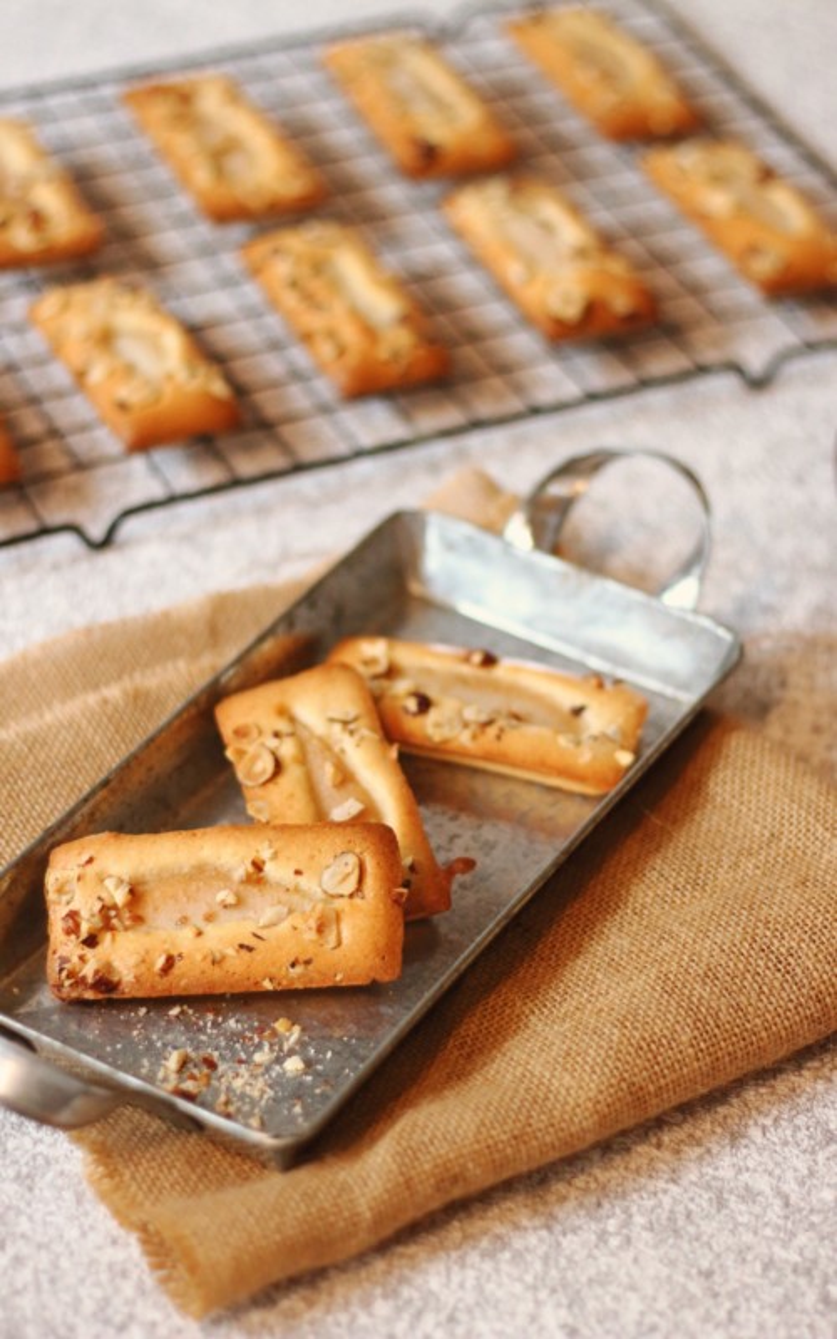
The baked pastry @ x=225, y=911 measures 3.7 centimetres across.
Along the camera's viewing axis, the baked pastry @ x=225, y=911 is 57.6 centimetres out.
Measured end to end, the tray handle @ x=575, y=486 is approximately 5.3 centimetres.
